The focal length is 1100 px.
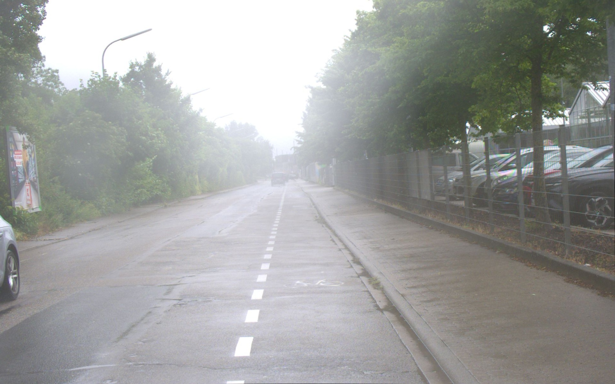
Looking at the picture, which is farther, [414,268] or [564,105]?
[564,105]

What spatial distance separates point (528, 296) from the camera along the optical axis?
11297 millimetres

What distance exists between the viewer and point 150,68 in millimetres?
70909

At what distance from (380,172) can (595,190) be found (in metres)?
32.3

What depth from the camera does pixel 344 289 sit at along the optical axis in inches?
525

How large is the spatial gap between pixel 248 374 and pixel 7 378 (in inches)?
71.7

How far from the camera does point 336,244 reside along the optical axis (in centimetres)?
2149

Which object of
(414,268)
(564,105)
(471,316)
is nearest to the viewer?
(471,316)

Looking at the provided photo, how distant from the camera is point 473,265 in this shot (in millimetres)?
14844

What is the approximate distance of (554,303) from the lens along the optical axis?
10.6 m

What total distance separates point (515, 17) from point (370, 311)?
5771 millimetres

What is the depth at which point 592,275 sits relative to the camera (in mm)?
11565

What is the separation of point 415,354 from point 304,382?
1.41 m

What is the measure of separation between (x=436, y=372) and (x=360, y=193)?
150 ft

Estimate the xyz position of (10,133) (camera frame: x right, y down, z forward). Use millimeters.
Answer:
(-9976, -1834, 37071)

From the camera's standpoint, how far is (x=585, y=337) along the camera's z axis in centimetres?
872

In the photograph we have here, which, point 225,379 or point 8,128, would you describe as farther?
point 8,128

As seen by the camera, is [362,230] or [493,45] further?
[362,230]

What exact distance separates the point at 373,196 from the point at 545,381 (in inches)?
1567

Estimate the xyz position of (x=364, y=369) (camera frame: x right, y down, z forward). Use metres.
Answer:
(0.44, 1.35, 8.19)

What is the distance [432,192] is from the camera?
2759 centimetres

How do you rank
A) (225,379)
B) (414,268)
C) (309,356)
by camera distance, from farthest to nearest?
1. (414,268)
2. (309,356)
3. (225,379)

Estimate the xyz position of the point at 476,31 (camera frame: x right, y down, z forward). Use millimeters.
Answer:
(2667, -2416, 17075)
